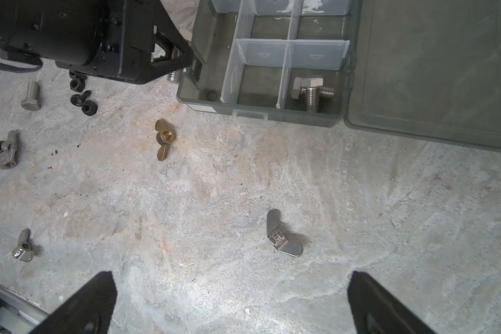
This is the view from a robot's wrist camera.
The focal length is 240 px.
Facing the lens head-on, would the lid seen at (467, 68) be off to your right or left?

left

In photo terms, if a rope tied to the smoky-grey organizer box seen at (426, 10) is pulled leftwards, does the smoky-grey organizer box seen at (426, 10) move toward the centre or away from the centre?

toward the centre

